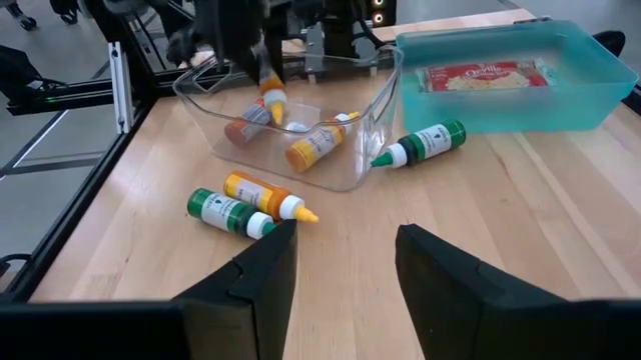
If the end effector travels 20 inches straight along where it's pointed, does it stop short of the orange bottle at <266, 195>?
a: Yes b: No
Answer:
b
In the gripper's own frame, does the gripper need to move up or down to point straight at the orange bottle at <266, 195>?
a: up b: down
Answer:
b
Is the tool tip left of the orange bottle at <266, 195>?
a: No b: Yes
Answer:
a
